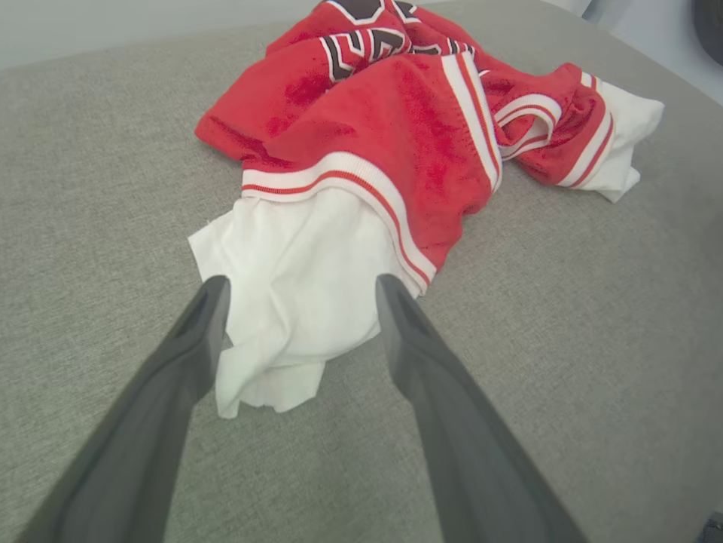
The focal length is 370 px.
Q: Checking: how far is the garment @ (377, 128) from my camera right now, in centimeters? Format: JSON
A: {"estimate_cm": 17.2}
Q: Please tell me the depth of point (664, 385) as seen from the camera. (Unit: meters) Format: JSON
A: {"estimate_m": 0.221}
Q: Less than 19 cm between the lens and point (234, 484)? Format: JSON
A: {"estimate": true}
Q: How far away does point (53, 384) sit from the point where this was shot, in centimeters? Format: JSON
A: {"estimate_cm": 13.6}
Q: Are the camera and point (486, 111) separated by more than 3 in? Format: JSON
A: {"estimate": true}
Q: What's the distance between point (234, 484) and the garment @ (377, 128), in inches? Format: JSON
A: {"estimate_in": 6.4}
